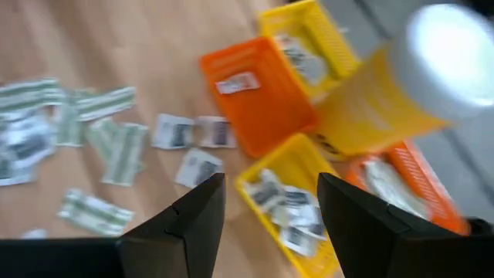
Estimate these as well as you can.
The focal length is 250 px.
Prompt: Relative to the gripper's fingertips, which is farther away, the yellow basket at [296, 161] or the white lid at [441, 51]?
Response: The yellow basket

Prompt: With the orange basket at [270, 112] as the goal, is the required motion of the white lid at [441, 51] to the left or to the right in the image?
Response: Left

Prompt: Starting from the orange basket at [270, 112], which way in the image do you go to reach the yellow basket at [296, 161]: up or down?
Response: Down

